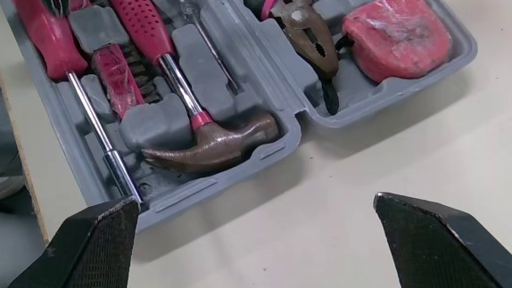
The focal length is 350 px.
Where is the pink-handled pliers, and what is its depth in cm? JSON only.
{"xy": [297, 17], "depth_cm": 21.3}
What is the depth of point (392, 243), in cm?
9.5
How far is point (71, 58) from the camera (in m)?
0.198
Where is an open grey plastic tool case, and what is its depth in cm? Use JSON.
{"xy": [155, 126], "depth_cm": 18.7}
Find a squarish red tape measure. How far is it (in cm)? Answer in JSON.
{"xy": [396, 35], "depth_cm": 20.1}
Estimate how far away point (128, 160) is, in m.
0.189
